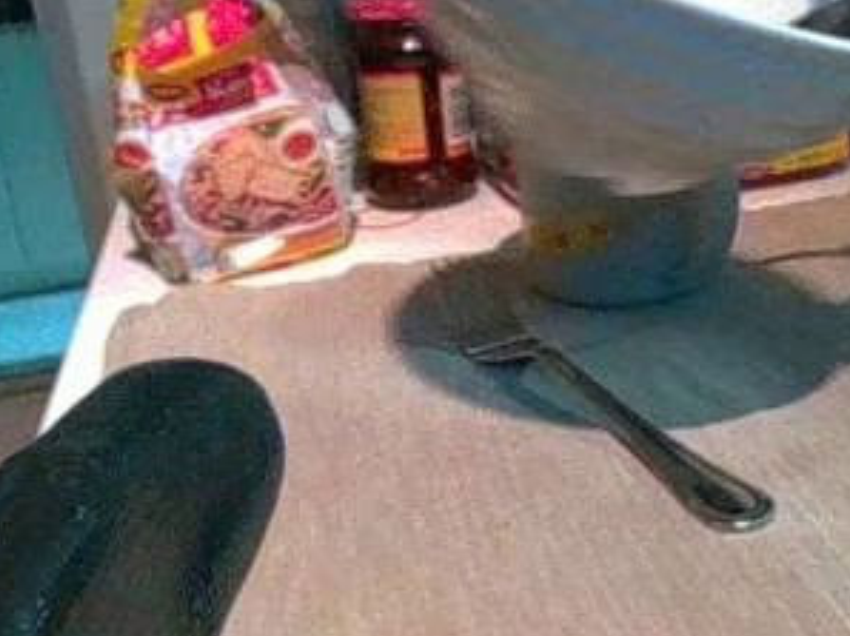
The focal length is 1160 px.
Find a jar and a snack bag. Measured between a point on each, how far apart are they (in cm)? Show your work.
Jar: at (412, 95), depth ≈ 57.4 cm
Snack bag: at (235, 138), depth ≈ 50.7 cm
Gap across the image ≈ 7.7 cm
Depth gap = 57.4 − 50.7 = 6.7 cm
Straight-line distance = √(gap across the image² + depth gap²) = √(7.7² + 6.7²) = 10.2 cm
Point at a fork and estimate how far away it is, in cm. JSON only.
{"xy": [717, 494], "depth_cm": 30.4}
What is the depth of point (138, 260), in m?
0.552
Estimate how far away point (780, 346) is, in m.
0.394
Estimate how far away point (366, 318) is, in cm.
45.5
